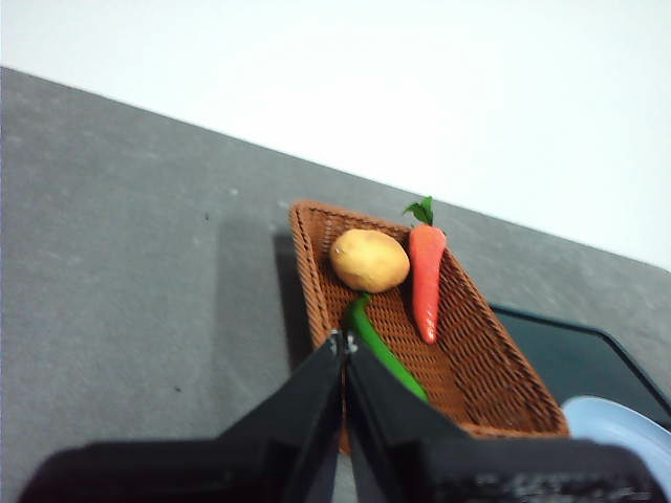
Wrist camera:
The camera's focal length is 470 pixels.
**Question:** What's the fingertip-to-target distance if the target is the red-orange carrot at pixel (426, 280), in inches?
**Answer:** Looks like 14.0 inches.

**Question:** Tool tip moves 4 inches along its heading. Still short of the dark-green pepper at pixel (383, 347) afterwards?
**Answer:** yep

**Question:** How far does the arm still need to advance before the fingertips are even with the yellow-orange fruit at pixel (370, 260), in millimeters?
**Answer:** 307 millimeters ahead.

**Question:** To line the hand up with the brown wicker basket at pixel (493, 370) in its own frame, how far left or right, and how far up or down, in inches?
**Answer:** Shift 5.0 inches to the right and 6.5 inches down.

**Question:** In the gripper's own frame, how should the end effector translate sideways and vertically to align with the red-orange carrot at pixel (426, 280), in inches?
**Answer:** The sideways and vertical offset from the gripper's axis to the red-orange carrot at pixel (426, 280) is 3.3 inches to the right and 4.8 inches down.

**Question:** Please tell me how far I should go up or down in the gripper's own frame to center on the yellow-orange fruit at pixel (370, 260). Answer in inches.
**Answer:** The TCP, moving up or down in the gripper's own frame to center on the yellow-orange fruit at pixel (370, 260), needs to go 3.7 inches down.

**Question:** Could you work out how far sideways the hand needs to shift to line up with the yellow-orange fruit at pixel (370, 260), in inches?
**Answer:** Best guess: 1.0 inches to the right.

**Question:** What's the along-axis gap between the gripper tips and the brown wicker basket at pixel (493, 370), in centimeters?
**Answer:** 23.2 centimeters in the pointing direction.

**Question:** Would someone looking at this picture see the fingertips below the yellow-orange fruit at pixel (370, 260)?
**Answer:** Yep.

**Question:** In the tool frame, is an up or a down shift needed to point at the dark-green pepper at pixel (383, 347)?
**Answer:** For pointing at the dark-green pepper at pixel (383, 347), the required vertical shift in the gripper frame is down.

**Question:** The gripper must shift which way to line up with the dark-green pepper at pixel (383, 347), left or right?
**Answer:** For the dark-green pepper at pixel (383, 347), it's right.

